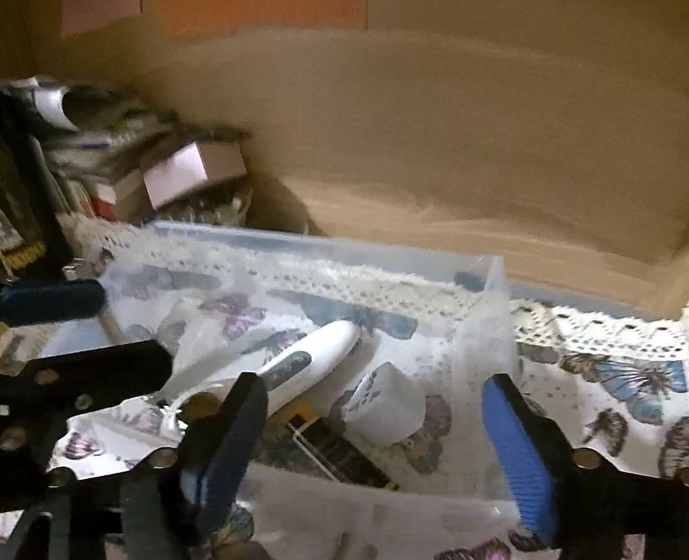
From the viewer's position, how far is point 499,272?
0.724ft

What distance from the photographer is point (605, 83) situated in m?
0.22

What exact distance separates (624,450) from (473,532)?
0.400ft

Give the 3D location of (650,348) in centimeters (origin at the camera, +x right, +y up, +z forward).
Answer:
(24.5, -5.5, 23.9)

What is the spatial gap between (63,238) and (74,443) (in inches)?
8.62

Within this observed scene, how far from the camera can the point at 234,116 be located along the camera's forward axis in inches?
13.33

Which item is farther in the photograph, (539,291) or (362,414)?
(539,291)

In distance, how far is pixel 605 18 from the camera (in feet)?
0.62

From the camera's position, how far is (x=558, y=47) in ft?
0.72

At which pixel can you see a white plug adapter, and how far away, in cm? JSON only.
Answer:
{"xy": [389, 404], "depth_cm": 19.3}

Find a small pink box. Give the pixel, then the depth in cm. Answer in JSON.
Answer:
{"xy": [181, 170], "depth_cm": 30.5}

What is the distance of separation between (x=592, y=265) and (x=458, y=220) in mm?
138

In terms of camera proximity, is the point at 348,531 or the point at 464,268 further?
the point at 464,268

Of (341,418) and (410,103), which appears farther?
(410,103)

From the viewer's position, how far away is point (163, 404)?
0.23 m

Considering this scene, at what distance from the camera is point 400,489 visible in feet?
0.64

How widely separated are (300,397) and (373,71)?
0.812ft

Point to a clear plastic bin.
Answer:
(484,271)

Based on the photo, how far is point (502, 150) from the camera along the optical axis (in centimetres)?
28.6

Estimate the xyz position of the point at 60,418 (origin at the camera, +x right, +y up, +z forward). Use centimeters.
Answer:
(-7.6, -3.6, 7.9)
